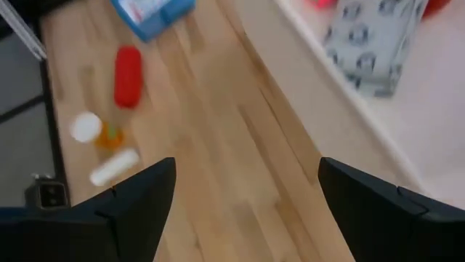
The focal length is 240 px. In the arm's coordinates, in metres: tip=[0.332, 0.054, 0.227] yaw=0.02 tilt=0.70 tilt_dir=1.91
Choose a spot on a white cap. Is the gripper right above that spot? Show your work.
White cap: pixel (86, 126)
Spot straight below the gripper: (282, 193)
Gap right in the picture: about -0.279 m
Gap up in the picture: about 0.097 m
Picture right, in the arm's axes = (cos(yaw), sin(yaw)) = (cos(0.02), sin(0.02)) = (1.000, 0.020)
Picture up, in the arm's axes = (-sin(yaw), cos(yaw)) = (-0.020, 1.000)
Move = gap right * picture right + gap up * picture up = -0.279 * (1.000, 0.020) + 0.097 * (-0.020, 1.000) = (-0.281, 0.091) m
New position = tip + move = (0.332, 0.054) + (-0.281, 0.091) = (0.051, 0.145) m
Distance to move = sqrt((-0.281)^2 + 0.091^2) = 0.295 m
Lined up (within 0.02 m)? 0.295 >= 0.02, so no
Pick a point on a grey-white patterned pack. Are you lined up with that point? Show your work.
Grey-white patterned pack: pixel (372, 28)
Spot straight below the gripper: (282, 193)
Gap right in the picture: about 0.138 m
Gap up in the picture: about 0.215 m
Picture right, in the arm's axes = (cos(yaw), sin(yaw)) = (cos(0.02), sin(0.02)) = (1.000, 0.020)
Picture up, in the arm's axes = (-sin(yaw), cos(yaw)) = (-0.020, 1.000)
Move = gap right * picture right + gap up * picture up = 0.138 * (1.000, 0.020) + 0.215 * (-0.020, 1.000) = (0.134, 0.218) m
New position = tip + move = (0.332, 0.054) + (0.134, 0.218) = (0.466, 0.272) m
Distance to move = sqrt(0.134^2 + 0.218^2) = 0.256 m
Lined up (within 0.02 m)? 0.256 >= 0.02, so no
